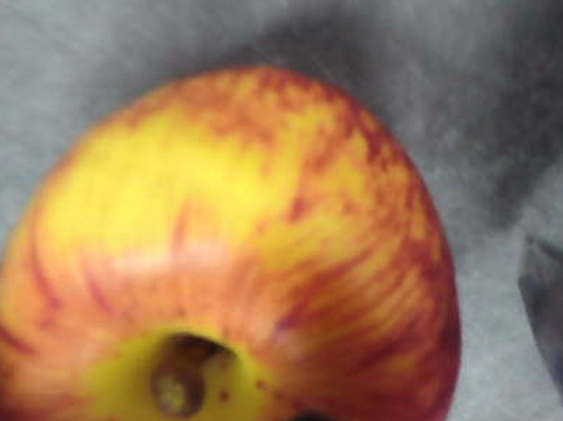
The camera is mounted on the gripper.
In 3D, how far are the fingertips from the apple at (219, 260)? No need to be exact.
6 cm

